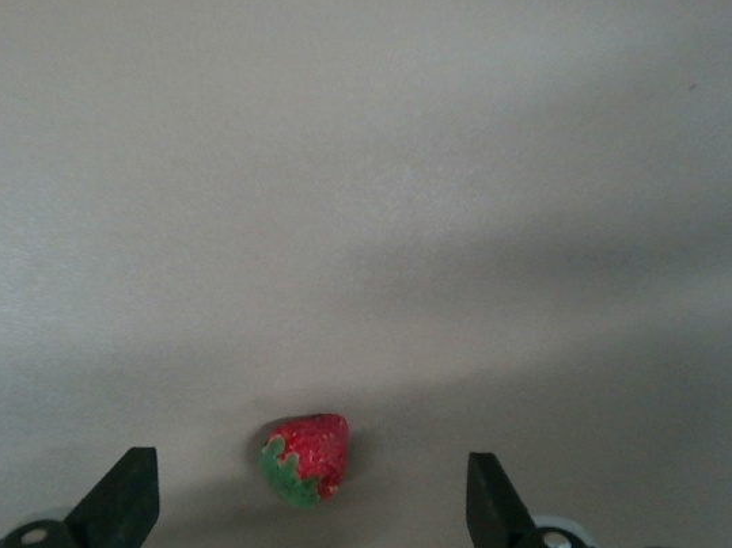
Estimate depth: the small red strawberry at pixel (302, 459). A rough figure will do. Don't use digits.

One hundred eighty-three millimetres

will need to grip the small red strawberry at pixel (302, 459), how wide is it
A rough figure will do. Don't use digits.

Thirty-one millimetres

